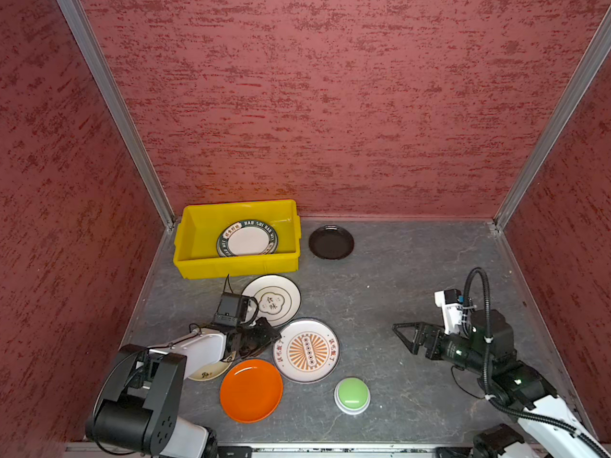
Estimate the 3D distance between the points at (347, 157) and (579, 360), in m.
0.842
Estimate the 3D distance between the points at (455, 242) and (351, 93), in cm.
60.9
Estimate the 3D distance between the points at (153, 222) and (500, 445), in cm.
115.9
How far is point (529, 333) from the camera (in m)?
0.976
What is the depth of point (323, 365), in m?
0.898
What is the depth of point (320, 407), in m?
0.835
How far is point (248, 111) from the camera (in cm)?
96.5
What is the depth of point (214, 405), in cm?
83.4
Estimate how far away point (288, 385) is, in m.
0.870
